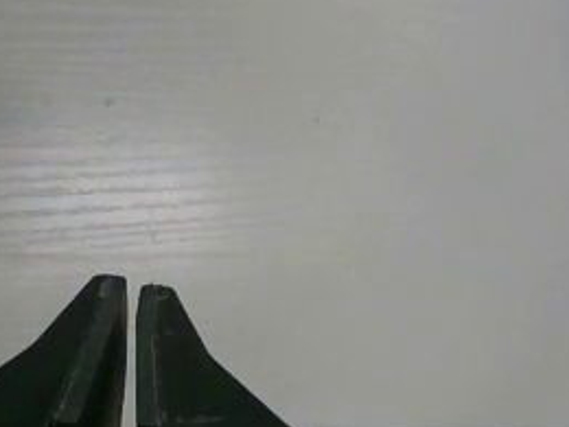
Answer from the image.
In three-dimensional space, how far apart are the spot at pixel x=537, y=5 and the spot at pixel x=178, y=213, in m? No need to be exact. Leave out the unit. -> 0.16
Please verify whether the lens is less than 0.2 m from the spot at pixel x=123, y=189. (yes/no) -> no
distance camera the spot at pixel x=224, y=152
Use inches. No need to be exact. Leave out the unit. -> 11
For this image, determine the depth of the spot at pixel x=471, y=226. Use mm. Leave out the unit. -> 367
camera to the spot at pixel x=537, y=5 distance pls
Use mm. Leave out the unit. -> 330
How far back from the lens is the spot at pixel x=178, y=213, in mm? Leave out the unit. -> 276
